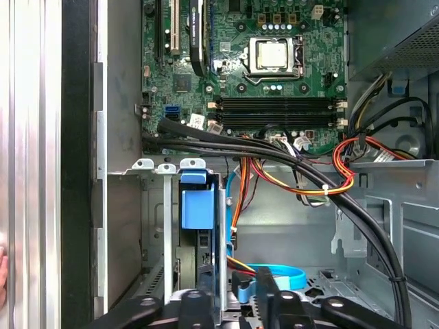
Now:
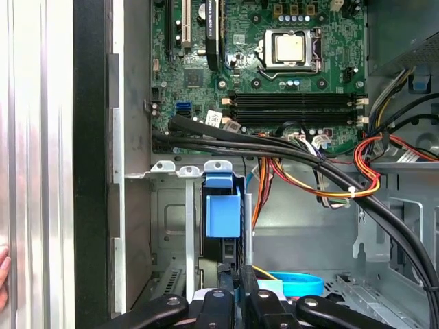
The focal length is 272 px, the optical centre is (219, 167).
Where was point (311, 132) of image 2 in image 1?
[293, 134]
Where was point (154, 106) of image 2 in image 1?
[144, 110]
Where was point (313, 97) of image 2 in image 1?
[295, 101]
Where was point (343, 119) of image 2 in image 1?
[324, 122]
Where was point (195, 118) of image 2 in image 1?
[182, 121]
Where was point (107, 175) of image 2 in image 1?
[91, 171]
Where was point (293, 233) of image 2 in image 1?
[277, 231]
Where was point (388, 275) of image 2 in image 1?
[366, 271]
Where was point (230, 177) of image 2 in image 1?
[203, 174]
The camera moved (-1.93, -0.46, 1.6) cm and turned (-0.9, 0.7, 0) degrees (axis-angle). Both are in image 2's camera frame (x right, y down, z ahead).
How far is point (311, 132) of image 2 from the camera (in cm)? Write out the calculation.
Same point in image 1: (293, 134)
Lens distortion: small
Corrected for the turn = (293, 134) rotated by (0.9, -0.7, 0) degrees = (290, 130)
Disparity in x = 290 - 311 = -21 px
Pixels from centre = 290 - 219 = 71 px
Depth = (focal length * move right - pixels from centre * move ahead) / disparity = (272 * (-1.93) - 71 * 1.6) / (-21) = (-524.96 - 113.6) / (-21) = -638.56 / (-21) = 30.4 cm
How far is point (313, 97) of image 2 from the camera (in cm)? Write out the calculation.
Same point in image 1: (295, 101)
Lens distortion: small
Corrected for the turn = (295, 101) rotated by (0.9, -0.7, 0) degrees = (292, 97)
Disparity in x = 292 - 313 = -21 px
Pixels from centre = 292 - 219 = 73 px
Depth = (focal length * move right - pixels from centre * move ahead) / disparity = (272 * (-1.93) - 73 * 1.6) / (-21) = (-524.96 - 116.8) / (-21) = -641.76 / (-21) = 30.6 cm
